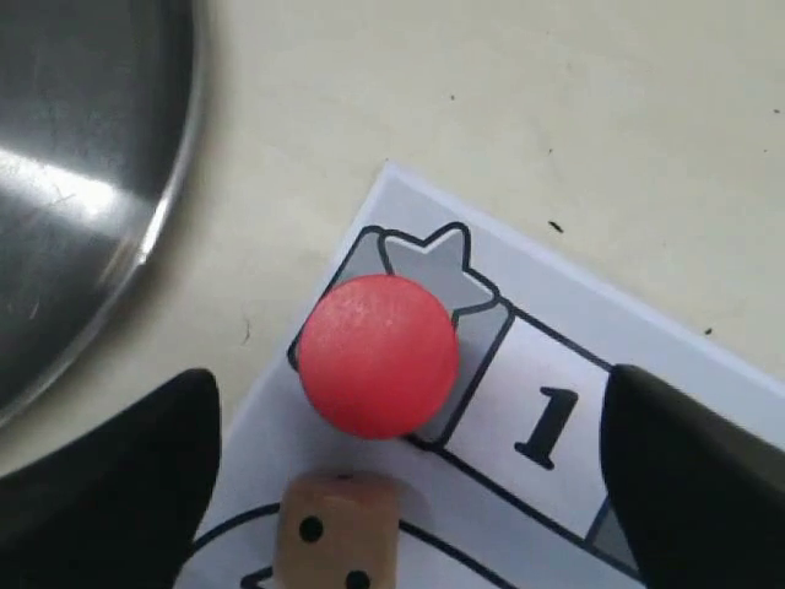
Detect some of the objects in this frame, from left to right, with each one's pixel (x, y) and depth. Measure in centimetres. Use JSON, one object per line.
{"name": "metal bowl", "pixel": [99, 100], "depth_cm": 19.3}
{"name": "wooden die", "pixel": [340, 531], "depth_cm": 14.4}
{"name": "red round game piece", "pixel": [378, 356], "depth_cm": 12.6}
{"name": "white paper game board", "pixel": [508, 490], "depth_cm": 17.2}

